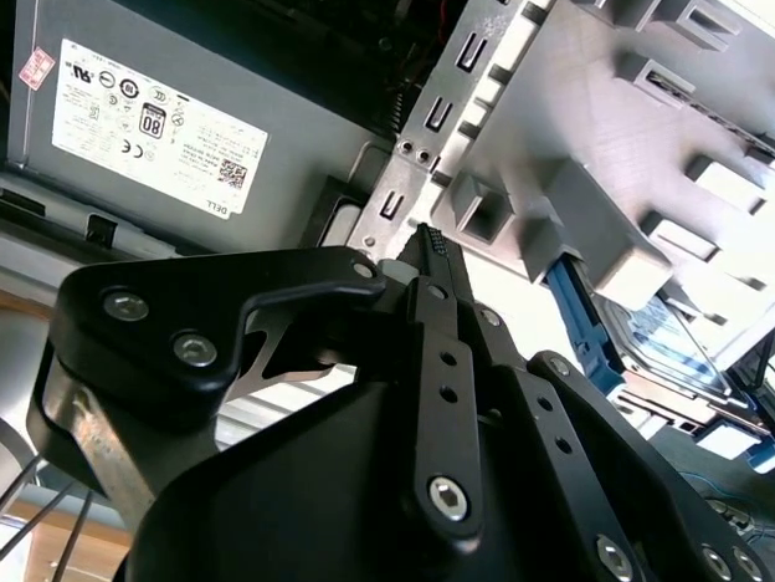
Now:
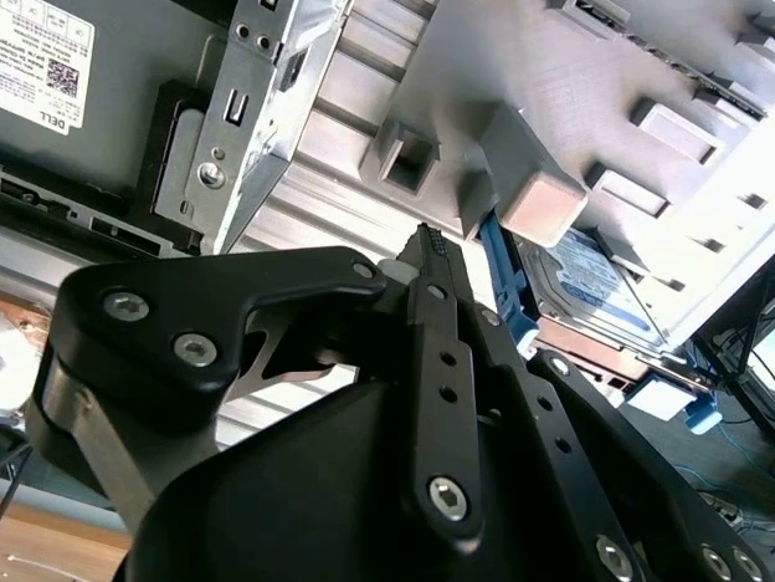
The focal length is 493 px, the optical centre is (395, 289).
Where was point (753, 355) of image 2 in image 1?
[769, 368]
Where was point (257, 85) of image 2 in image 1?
[412, 187]
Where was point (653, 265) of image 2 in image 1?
[702, 305]
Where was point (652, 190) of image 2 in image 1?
[704, 237]
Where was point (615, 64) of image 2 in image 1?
[675, 125]
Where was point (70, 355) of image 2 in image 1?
on the gripper
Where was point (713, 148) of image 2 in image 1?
[763, 201]
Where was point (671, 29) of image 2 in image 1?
[728, 96]
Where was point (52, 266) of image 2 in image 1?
hidden
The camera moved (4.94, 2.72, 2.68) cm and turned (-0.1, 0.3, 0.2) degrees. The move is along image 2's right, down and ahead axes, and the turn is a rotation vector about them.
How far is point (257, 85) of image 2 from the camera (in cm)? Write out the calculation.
Match in image 1: (412, 187)
Lens distortion: small
Corrected for the turn = (412, 187) rotated by (0.1, -0.3, -0.2) degrees = (409, 186)
Disparity in x = 409 - 257 = 152 px
Pixels from centre = 409 - 395 = 14 px
Depth = (focal length * move right - pixels from centre * move ahead) / disparity = (493 * 4.94 - 14 * 2.68) / 152 = (2435.42 - 37.52) / 152 = 2397.9 / 152 = 15.8 cm
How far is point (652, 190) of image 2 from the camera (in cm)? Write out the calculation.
Match in image 1: (704, 237)
Lens distortion: small
Corrected for the turn = (704, 237) rotated by (0.1, -0.3, -0.2) degrees = (700, 235)
Disparity in x = 700 - 652 = 48 px
Pixels from centre = 700 - 395 = 305 px
Depth = (focal length * move right - pixels from centre * move ahead) / disparity = (493 * 4.94 - 305 * 2.68) / 48 = (2435.42 - 817.4) / 48 = 1618.02 / 48 = 33.7 cm
